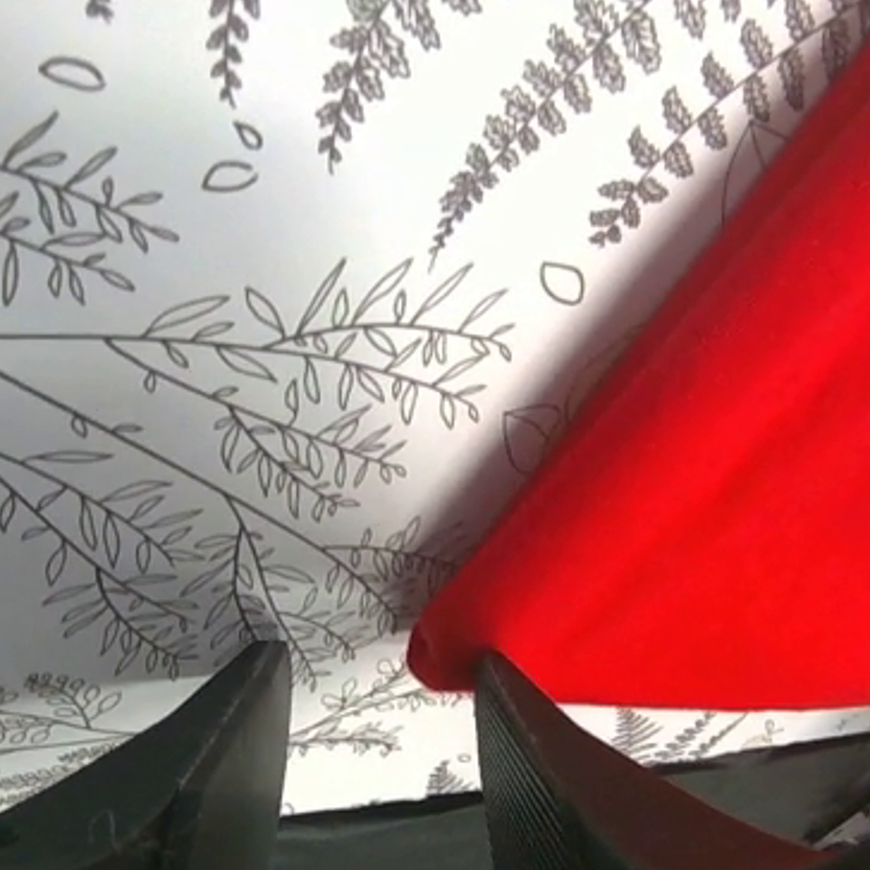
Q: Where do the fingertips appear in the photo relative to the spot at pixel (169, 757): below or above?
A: above
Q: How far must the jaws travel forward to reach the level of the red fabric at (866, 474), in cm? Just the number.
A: 4
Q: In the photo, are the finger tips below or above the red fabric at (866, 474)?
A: below
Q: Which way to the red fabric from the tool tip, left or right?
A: right
